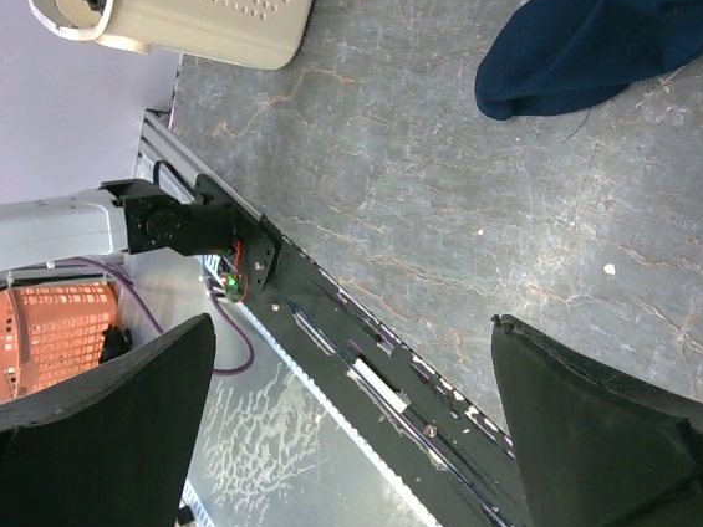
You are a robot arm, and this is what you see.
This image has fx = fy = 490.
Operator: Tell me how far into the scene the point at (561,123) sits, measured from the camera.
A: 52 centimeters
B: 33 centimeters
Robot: B
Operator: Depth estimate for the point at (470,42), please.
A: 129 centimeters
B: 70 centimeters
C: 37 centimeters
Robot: C
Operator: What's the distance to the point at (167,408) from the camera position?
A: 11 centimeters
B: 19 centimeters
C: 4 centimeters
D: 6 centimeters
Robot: A
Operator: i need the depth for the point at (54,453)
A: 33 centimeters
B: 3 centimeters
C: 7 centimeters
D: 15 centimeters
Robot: C
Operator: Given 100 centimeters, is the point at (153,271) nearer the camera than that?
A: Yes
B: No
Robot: A
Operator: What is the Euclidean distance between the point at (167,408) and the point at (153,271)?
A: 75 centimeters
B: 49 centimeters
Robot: A
